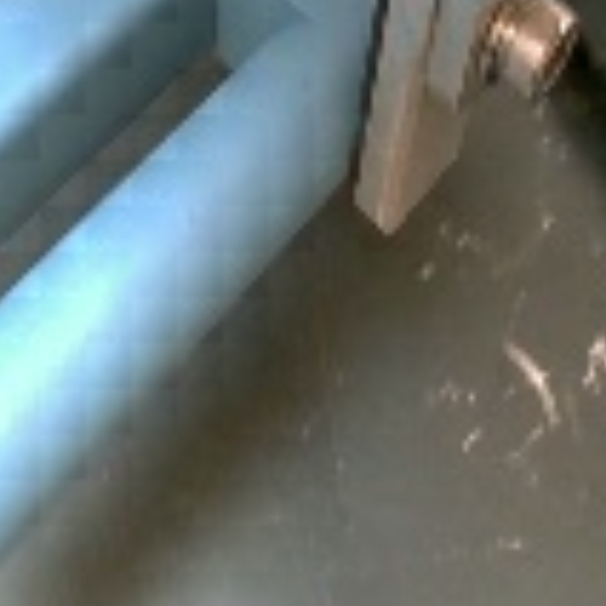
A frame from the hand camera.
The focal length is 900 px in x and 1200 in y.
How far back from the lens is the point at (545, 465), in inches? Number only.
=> 6.6
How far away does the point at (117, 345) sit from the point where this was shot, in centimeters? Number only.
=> 11.6
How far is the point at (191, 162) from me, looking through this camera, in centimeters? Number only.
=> 12.6
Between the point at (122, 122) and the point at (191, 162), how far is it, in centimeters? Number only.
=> 2.8
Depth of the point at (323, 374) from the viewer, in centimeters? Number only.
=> 17.3
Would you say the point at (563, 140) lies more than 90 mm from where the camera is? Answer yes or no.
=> Yes.
